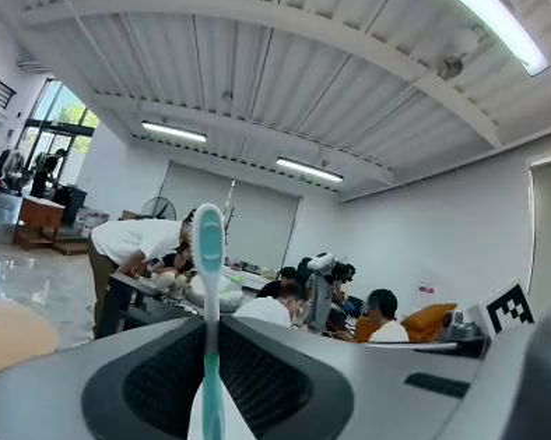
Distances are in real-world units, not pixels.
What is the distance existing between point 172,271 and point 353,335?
2.611 m

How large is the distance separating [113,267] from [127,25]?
240.0cm

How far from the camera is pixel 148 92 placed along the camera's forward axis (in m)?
2.514

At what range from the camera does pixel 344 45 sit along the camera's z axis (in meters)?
1.396

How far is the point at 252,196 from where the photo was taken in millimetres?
4706

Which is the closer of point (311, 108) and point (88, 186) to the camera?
point (311, 108)

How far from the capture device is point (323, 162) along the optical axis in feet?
13.085

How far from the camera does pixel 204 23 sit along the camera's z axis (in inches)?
55.41

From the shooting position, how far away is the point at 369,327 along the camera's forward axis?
2.796 metres

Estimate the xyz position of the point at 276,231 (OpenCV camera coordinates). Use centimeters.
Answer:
(2.1, 25.2, 483.1)

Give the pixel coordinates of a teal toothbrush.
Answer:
[210, 345]

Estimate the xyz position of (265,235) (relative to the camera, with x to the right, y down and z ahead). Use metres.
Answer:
(-0.226, 0.345, 4.763)

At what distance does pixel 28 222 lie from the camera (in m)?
1.651

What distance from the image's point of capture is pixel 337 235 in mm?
5133

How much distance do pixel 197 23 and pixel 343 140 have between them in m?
2.495

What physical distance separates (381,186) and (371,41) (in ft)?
10.092

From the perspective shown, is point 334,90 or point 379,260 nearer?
point 334,90

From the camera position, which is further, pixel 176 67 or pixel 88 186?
pixel 88 186
